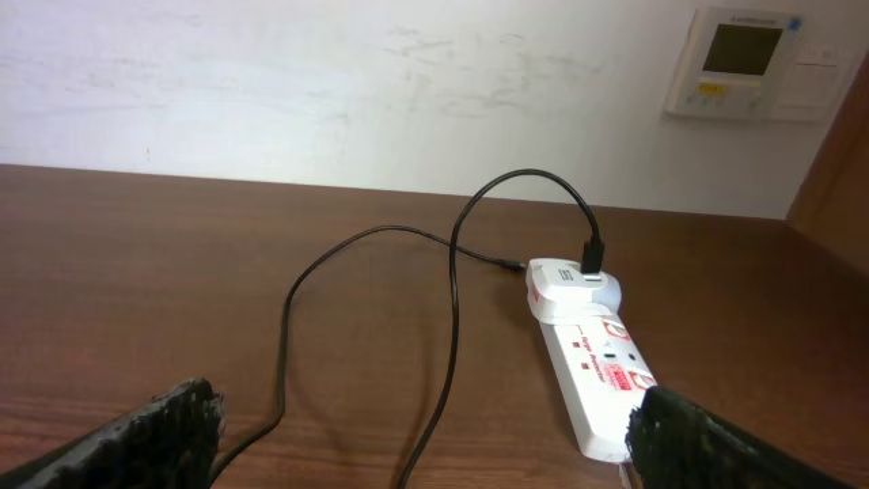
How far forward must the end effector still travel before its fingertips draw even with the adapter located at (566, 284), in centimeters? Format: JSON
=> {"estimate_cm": 23.3}
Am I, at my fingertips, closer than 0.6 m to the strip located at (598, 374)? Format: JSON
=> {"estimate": true}
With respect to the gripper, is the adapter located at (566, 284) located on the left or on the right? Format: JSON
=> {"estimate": "right"}
